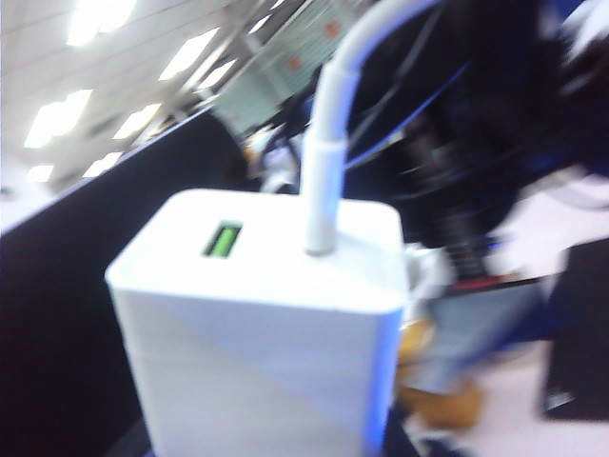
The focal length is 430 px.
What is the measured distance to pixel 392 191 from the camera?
0.221 meters

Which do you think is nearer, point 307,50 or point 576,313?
point 576,313

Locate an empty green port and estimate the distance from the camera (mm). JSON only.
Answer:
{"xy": [223, 239], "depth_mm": 70}

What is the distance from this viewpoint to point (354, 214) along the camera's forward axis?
0.252 feet

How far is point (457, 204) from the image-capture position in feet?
0.681

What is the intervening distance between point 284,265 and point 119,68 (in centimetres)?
411.5

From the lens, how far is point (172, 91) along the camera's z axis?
4191mm

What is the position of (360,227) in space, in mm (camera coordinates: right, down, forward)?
(8, 0, 74)

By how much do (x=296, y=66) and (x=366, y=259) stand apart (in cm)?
503.7

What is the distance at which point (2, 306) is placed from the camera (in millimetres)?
323

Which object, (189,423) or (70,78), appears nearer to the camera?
(189,423)

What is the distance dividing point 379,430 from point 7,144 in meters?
3.952

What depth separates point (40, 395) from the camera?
0.322 m

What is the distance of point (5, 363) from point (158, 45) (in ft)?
13.147

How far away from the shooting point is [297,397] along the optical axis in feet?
0.227

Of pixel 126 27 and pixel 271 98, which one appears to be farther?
pixel 271 98

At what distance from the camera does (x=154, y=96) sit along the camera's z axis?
13.344 ft

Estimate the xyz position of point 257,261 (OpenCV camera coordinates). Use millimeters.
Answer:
(-8, 5, 65)
